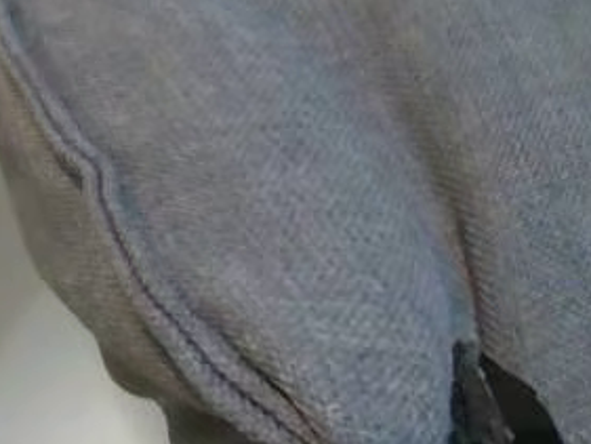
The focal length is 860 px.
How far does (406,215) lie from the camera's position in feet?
0.357

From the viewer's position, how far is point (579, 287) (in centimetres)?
11.8

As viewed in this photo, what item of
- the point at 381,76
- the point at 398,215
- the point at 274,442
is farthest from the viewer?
the point at 381,76

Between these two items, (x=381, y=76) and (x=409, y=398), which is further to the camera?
(x=381, y=76)

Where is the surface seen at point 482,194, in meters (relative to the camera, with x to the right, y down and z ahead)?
(0.027, -0.004, 0.125)

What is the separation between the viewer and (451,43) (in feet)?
0.462

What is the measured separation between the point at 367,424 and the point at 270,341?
0.013m

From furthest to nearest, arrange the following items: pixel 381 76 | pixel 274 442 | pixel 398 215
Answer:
1. pixel 381 76
2. pixel 398 215
3. pixel 274 442

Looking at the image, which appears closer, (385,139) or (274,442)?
(274,442)

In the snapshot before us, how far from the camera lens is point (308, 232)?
0.097 metres

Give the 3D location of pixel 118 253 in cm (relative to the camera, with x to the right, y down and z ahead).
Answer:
(-2.1, 0.4, 10.1)

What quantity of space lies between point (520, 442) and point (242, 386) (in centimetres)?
2.7

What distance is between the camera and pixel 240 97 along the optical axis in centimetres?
11.7

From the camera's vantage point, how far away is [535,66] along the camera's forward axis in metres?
0.139

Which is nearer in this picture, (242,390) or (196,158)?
(242,390)

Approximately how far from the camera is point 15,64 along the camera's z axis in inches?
5.29

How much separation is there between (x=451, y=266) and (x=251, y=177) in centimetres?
3.2

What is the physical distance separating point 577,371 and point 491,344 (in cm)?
1.2

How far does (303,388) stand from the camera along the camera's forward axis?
7.9 centimetres

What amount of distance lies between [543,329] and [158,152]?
0.185 ft

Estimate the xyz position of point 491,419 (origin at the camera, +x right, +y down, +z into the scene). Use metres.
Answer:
(0.019, 0.019, 0.082)

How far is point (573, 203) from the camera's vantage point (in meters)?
0.125

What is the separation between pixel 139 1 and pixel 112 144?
0.032 meters
